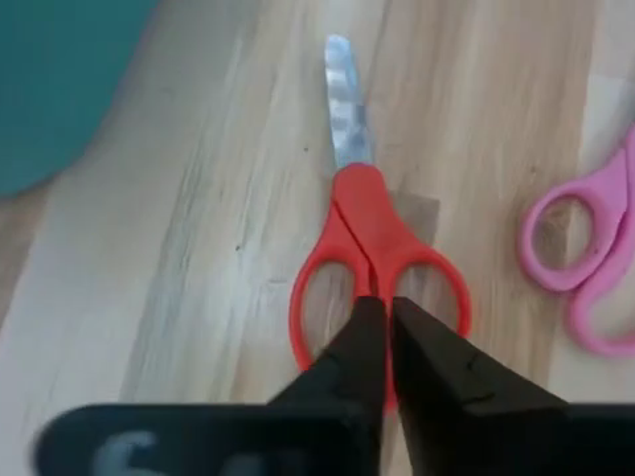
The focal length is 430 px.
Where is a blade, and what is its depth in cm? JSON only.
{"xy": [345, 106], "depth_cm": 14.5}
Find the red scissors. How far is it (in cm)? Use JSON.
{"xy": [377, 232], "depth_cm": 13.6}
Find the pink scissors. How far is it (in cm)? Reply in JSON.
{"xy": [615, 251], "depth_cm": 13.8}
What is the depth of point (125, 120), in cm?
15.1
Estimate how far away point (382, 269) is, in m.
0.134
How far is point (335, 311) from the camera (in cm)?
14.0
